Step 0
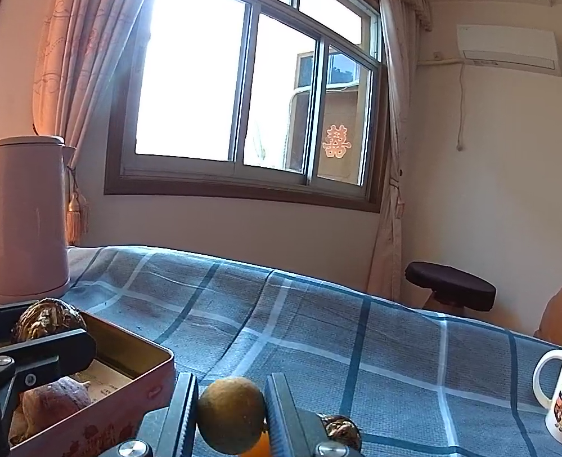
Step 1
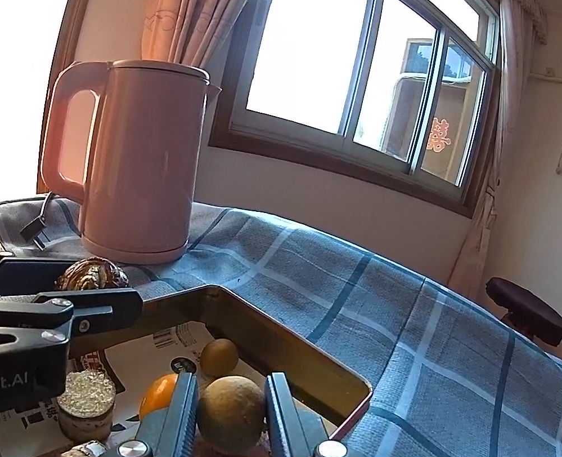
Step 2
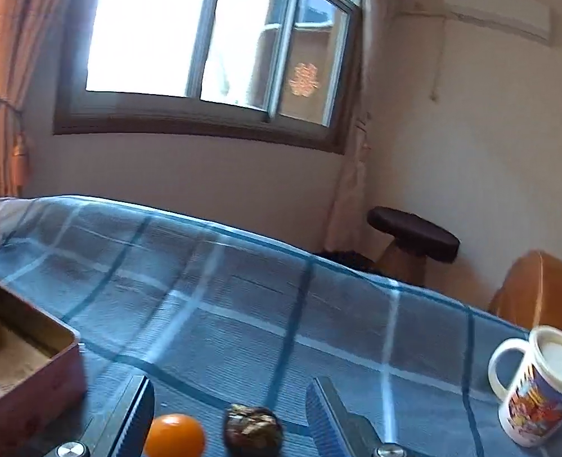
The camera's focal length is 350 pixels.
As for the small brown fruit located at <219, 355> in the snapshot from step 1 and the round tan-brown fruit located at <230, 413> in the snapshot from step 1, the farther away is the small brown fruit.
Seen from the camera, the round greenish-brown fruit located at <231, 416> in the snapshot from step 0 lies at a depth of 10 centimeters.
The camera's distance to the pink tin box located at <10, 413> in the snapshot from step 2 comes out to 13 centimeters.
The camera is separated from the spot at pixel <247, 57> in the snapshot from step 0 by 152 centimeters.
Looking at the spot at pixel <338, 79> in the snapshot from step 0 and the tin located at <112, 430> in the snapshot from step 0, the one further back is the spot at pixel <338, 79> in the snapshot from step 0.
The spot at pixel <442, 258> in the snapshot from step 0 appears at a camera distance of 236 centimeters.
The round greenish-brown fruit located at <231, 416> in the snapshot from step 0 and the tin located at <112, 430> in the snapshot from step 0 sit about 14 centimeters from each other.
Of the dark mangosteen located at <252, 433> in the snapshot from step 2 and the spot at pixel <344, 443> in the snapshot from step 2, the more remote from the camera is the dark mangosteen located at <252, 433> in the snapshot from step 2.
